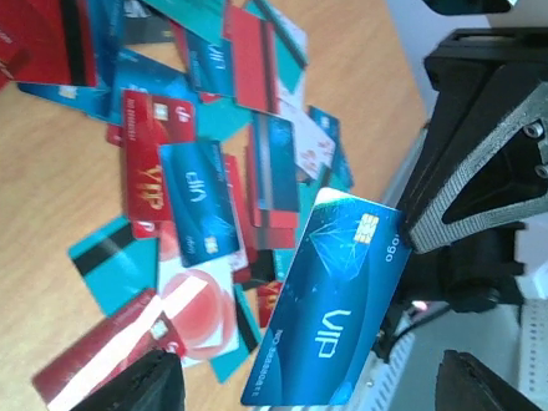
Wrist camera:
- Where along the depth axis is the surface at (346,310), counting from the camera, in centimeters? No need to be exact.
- approximately 19 cm
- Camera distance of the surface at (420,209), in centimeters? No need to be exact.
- approximately 18 cm
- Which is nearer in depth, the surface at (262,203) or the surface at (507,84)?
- the surface at (507,84)
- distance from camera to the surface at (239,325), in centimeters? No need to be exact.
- approximately 37 cm
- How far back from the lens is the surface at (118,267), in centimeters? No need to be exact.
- approximately 30 cm
